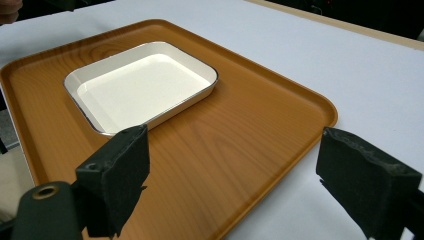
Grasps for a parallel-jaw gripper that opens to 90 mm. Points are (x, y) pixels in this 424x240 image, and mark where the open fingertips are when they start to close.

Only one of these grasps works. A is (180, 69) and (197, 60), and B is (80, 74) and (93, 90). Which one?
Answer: A

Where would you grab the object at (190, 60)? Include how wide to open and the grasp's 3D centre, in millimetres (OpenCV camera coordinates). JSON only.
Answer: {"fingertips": [[172, 71], [206, 59]], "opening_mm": 54, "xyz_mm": [-30, -78, 306]}

